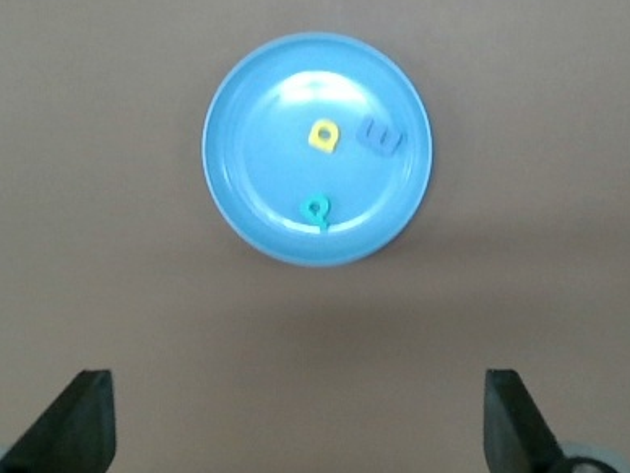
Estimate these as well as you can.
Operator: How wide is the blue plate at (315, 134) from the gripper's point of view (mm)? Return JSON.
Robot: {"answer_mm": 194}
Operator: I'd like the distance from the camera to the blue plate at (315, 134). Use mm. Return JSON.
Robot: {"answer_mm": 550}
